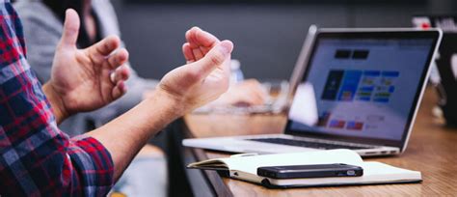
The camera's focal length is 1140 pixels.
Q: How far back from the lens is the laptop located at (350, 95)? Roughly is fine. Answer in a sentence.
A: The laptop located at (350, 95) is at a depth of 62 inches.
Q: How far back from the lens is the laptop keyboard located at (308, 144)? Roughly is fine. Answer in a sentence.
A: The laptop keyboard located at (308, 144) is at a depth of 59 inches.
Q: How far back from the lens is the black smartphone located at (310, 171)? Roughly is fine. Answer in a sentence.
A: The black smartphone located at (310, 171) is at a depth of 48 inches.
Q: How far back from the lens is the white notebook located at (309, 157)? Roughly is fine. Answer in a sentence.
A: The white notebook located at (309, 157) is at a depth of 50 inches.
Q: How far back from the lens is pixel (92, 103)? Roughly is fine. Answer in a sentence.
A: Pixel (92, 103) is at a depth of 64 inches.
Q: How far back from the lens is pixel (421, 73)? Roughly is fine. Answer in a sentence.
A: Pixel (421, 73) is at a depth of 59 inches.
